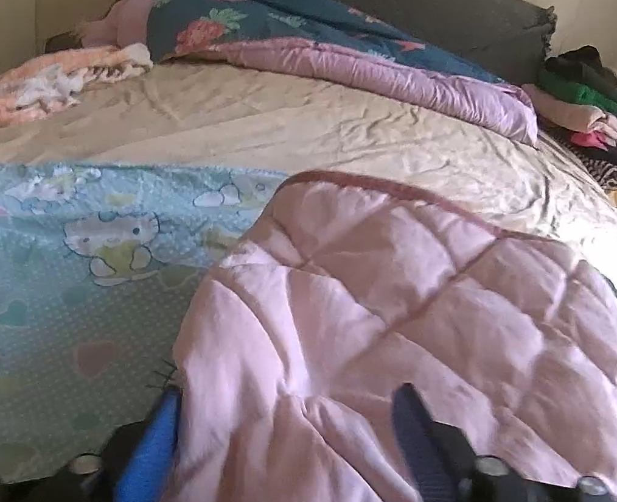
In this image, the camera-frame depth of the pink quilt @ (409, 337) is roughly 16.5 centimeters.
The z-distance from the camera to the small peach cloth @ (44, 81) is 59.9 centimeters.
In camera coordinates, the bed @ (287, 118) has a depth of 64.8 centimeters.
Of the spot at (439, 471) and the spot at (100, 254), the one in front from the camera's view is the spot at (439, 471).
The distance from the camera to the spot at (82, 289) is 25.1 centimeters.
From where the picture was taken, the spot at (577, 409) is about 12.5 centimeters away.
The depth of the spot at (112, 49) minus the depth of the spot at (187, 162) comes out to 32.5 centimeters.
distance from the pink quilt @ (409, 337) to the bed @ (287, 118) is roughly 56.4 centimeters
